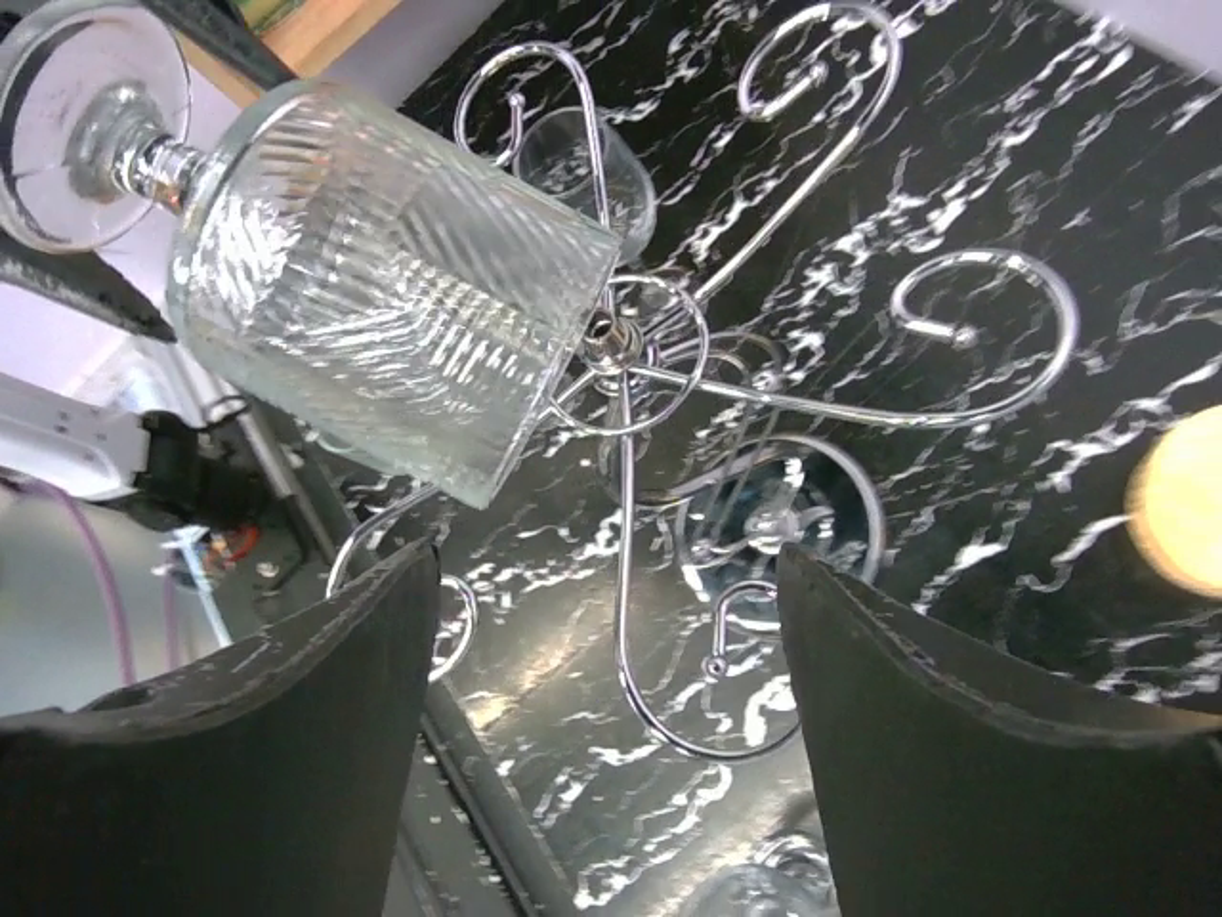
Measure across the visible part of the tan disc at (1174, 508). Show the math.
Real span: about 8.8 cm
Endpoints: (1174, 428), (1174, 581)
Apparent span = 581 - 428 = 153 px
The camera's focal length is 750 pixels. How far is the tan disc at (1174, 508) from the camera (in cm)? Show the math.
Distance = focal length * real span / apparent span = 750 * 8.8 / 153 = 43.1 cm
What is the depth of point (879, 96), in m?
0.58
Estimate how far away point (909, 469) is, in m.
0.51
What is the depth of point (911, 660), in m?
0.09
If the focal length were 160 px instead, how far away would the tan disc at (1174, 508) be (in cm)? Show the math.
Distance = focal length * real span / apparent span = 160 * 8.8 / 153 = 9.2 cm
